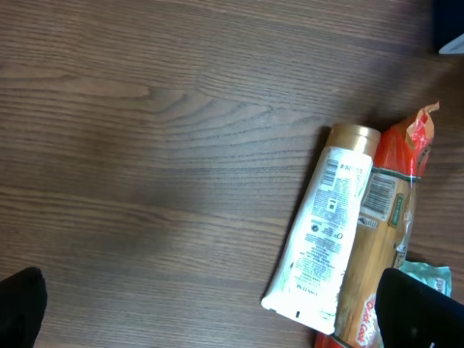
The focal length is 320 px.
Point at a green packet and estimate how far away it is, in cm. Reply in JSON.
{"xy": [433, 275], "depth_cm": 35.8}
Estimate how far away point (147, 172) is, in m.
0.331
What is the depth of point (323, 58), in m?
0.338
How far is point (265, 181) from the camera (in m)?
0.342
